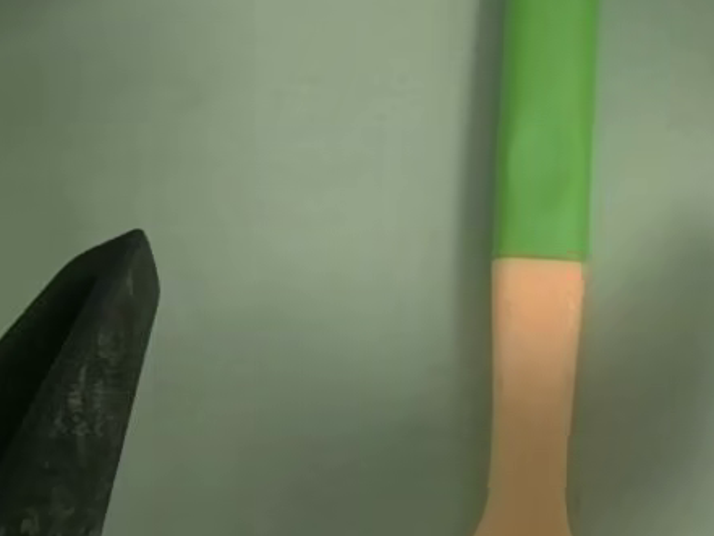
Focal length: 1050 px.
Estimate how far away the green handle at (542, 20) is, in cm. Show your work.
Physical span ≈ 1.4 cm
Endpoints: (506, 19), (597, 22)
Span in the image = √((597 − 506)² + (22 − 19)²) = 91 px
Distance = focal length × physical span ÷ span in the image = 1050 × 1.4 ÷ 91 = 16.2 cm
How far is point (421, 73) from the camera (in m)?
0.172
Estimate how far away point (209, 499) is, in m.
0.167
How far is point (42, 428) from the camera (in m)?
0.087
